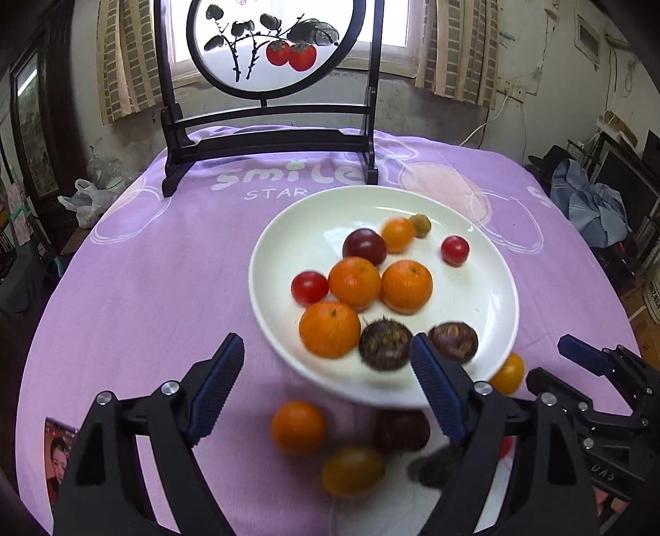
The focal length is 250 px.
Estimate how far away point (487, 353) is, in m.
0.17
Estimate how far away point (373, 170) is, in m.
0.36
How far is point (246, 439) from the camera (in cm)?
14.7
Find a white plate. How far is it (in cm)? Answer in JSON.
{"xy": [305, 237], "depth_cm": 26.8}
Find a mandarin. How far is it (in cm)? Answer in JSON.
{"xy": [406, 289], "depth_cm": 19.4}
